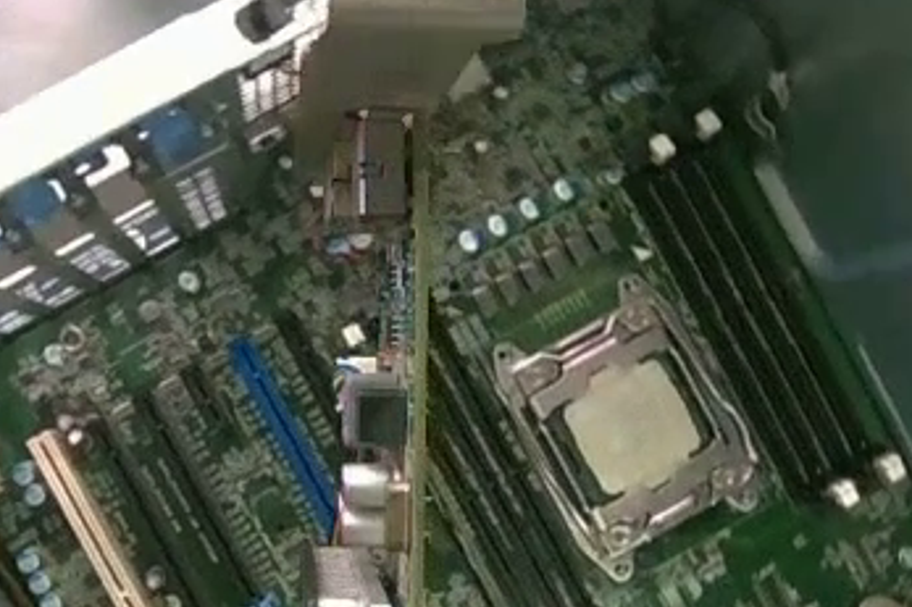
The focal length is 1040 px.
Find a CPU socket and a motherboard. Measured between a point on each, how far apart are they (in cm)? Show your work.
CPU socket: pixel (637, 440), depth: about 39.2 cm
Motherboard: pixel (671, 492), depth: about 39.4 cm
Difference in the image plane: about 2.4 cm
Depth difference = 39.4 - 39.2 = 0.2 cm
Distance = sqrt(difference in the image plane^2 + depth difference^2) = sqrt(2.4^2 + 0.2^2) = 2.4 cm
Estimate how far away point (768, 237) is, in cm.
39.9
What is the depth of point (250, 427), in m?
0.396
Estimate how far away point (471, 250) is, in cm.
39.2
